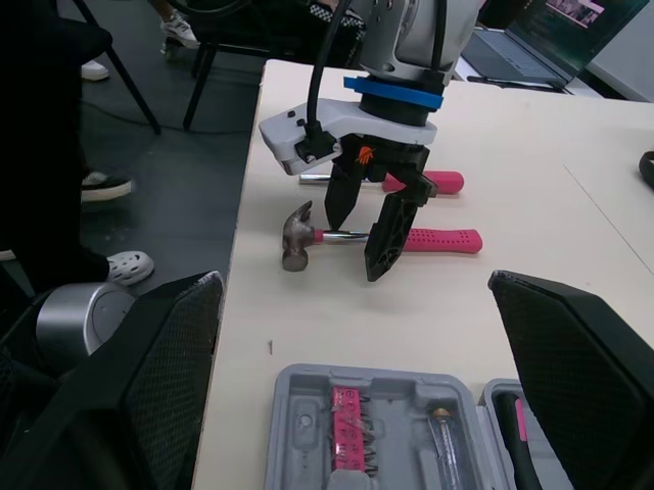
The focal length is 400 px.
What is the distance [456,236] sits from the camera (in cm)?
35.3

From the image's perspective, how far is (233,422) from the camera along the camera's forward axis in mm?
234

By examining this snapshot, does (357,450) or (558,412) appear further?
(357,450)

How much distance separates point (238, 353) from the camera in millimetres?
267

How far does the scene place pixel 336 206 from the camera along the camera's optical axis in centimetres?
32.5

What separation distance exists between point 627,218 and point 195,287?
49.7 cm

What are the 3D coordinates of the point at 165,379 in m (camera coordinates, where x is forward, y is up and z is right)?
(0.067, -0.022, -0.028)

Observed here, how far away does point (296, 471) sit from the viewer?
212 mm

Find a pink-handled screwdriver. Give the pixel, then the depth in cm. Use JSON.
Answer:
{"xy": [447, 183], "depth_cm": 41.0}

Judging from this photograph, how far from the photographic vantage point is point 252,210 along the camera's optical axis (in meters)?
0.373

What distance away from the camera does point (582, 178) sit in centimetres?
48.1

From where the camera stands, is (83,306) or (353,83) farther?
(83,306)

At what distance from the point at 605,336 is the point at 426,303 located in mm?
252

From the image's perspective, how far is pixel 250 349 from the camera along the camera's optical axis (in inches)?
10.65

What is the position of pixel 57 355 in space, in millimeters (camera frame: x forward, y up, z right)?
(309, -85, -211)

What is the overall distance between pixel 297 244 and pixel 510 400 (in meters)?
0.189

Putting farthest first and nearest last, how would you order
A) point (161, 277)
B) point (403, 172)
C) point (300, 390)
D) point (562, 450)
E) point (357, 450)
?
1. point (161, 277)
2. point (403, 172)
3. point (300, 390)
4. point (357, 450)
5. point (562, 450)

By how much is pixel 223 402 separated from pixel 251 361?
3.2 cm
